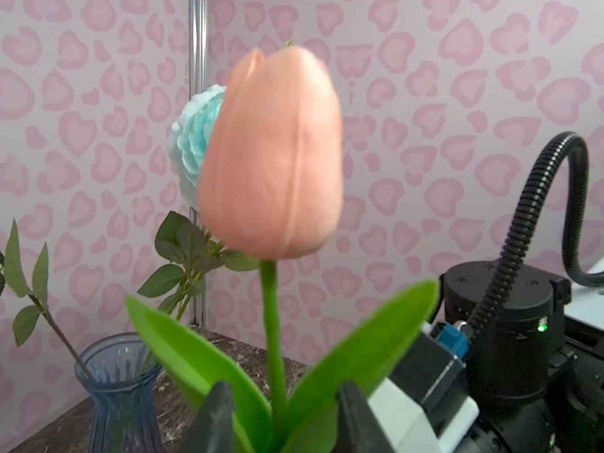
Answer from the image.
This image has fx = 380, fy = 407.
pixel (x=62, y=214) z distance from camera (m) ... 0.66
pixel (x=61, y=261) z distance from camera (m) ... 0.67
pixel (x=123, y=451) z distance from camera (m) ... 0.46
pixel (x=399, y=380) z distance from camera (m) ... 0.16
